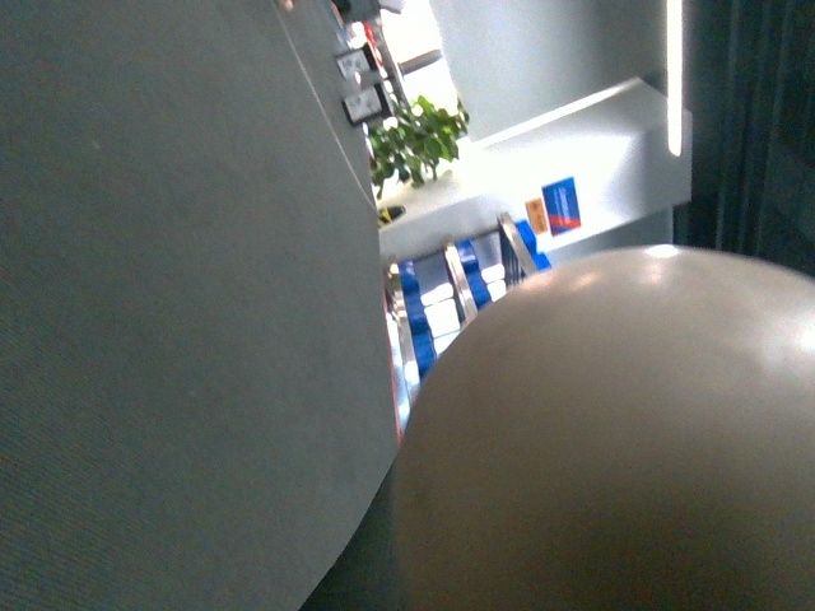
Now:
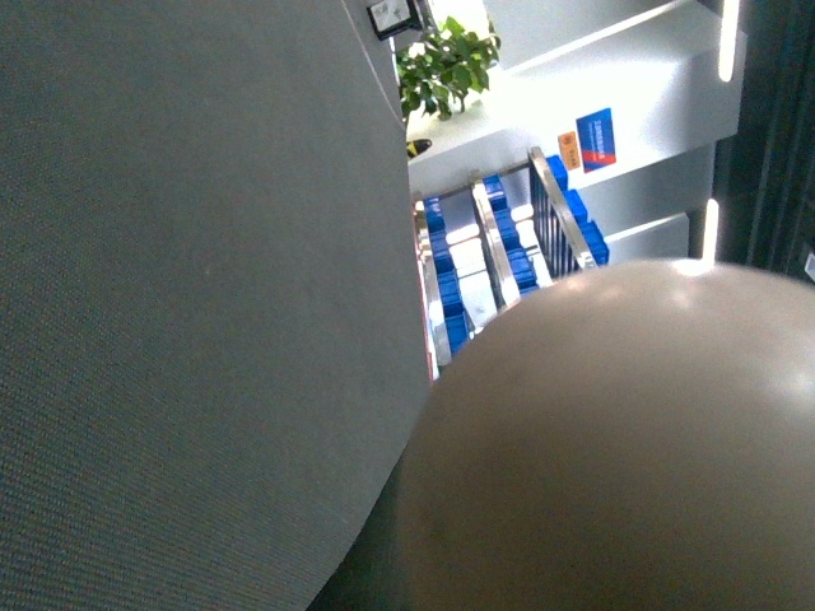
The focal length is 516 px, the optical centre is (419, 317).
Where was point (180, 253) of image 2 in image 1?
[171, 382]
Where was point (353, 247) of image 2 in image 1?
[326, 340]
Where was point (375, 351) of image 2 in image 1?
[346, 440]
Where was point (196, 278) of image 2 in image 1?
[184, 402]
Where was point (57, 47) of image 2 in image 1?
[77, 221]
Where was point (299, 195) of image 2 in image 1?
[276, 300]
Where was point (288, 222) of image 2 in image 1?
[266, 329]
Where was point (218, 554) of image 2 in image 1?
out of view
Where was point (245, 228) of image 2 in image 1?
[227, 345]
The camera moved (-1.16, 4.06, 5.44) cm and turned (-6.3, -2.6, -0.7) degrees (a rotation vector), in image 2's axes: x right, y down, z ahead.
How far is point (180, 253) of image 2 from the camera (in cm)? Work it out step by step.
In image 1: (171, 382)
Lens distortion: small
Corrected for the turn = (171, 382) rotated by (6.3, 2.6, 0.7) degrees = (201, 321)
Shift in y = 321 − 253 = 68 px
Pixels from centre = 321 − 317 = 4 px
Depth = (focal length × move down − pixels from centre × move ahead) / shift = (516 × 4.06 − 4 × 5.44) / 68 = (2094.96 − 21.76) / 68 = 2073.2 / 68 = 30.5 cm
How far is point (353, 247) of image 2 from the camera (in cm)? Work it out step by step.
In image 1: (326, 340)
Lens distortion: small
Corrected for the turn = (326, 340) rotated by (6.3, 2.6, 0.7) degrees = (350, 282)
Shift in y = 282 − 247 = 35 px
Pixels from centre = 282 − 317 = -35 px
Depth = (focal length × move down − pixels from centre × move ahead) / shift = (516 × 4.06 − (-35) × 5.44) / 35 = (2094.96 − (-190.4)) / 35 = 2285.36 / 35 = 65.3 cm
